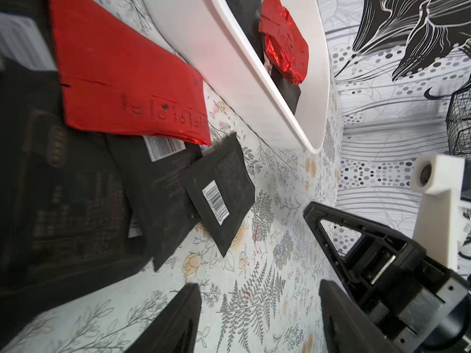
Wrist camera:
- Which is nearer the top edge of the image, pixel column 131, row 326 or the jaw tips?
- The jaw tips.
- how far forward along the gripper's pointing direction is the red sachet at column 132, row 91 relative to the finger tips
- Roughly 0.043 m.
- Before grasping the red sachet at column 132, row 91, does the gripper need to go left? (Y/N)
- Y.
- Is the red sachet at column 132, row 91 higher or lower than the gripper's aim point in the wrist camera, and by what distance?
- 0.080 m up.
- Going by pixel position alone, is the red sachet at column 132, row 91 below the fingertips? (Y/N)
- N.
